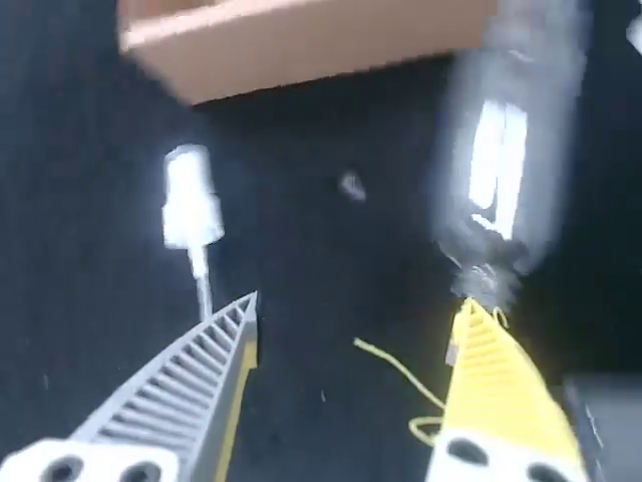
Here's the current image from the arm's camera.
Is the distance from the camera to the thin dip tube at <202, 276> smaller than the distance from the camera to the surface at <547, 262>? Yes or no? No
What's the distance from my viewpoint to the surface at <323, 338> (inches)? 7.8in from the camera.
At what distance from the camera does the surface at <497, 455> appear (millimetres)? That's 72mm.
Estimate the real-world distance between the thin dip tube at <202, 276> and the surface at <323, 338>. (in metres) Around 0.067m, point to point.
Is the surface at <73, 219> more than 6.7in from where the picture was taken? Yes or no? Yes
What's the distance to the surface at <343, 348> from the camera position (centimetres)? The camera is 19.5cm from the surface at <343, 348>.
